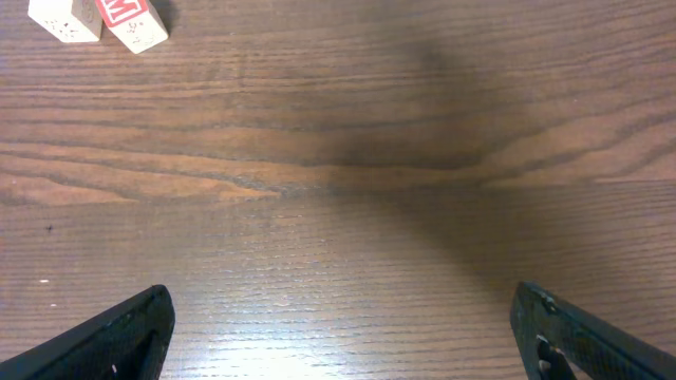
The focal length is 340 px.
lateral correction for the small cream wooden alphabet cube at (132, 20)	left
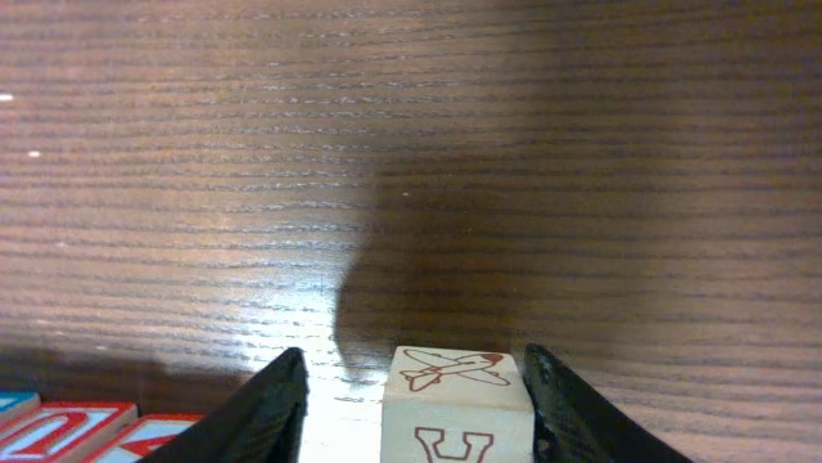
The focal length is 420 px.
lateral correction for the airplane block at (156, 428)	left
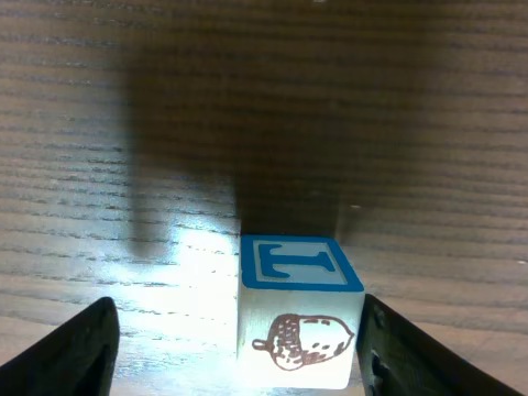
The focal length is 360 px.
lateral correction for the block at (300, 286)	right
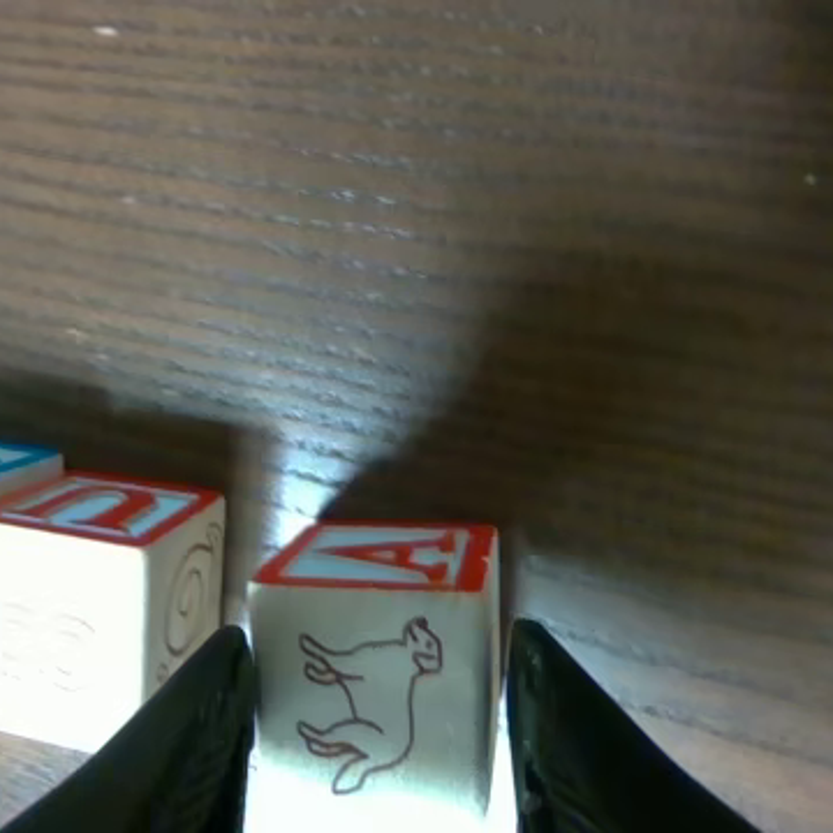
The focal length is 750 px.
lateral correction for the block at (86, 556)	left
